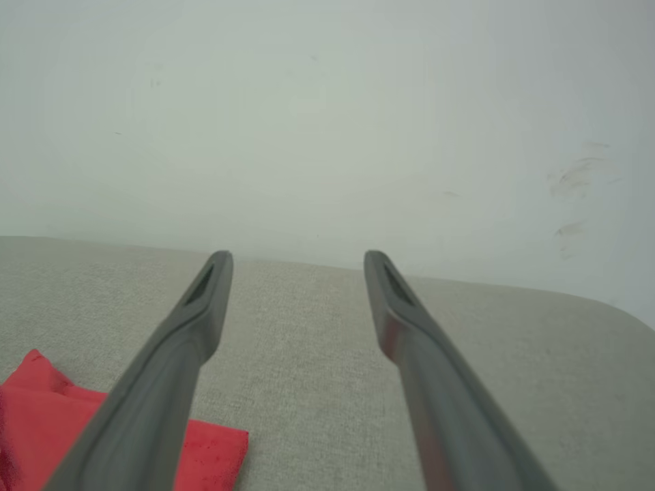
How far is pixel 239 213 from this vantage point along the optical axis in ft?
2.219

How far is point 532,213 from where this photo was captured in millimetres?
603

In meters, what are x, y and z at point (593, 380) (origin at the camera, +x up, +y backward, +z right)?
(-0.122, -0.316, 0.240)

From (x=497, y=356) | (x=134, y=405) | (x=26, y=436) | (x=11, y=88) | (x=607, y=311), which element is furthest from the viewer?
(x=11, y=88)

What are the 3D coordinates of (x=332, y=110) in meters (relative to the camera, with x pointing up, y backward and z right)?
(0.233, -0.574, 0.008)

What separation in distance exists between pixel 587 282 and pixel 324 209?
0.500m

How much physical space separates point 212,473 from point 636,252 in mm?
740

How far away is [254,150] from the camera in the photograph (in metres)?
0.619

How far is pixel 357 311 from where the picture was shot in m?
0.382

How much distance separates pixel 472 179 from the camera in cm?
59.3

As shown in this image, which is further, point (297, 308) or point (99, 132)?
point (99, 132)

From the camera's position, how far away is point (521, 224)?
61.4 cm

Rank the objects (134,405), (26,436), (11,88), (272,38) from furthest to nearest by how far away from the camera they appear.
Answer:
(11,88)
(272,38)
(26,436)
(134,405)

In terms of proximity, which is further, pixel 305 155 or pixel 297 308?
pixel 305 155

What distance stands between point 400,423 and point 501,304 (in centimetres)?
23.5

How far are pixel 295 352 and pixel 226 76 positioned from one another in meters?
0.500

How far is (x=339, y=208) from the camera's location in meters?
0.645

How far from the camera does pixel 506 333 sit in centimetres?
36.6

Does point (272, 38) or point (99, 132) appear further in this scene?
point (99, 132)

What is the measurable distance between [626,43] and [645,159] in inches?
7.02

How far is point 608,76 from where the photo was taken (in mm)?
505

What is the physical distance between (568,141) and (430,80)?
0.238m

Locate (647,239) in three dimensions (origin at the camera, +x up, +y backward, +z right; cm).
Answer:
(1.1, -59.3, 54.1)
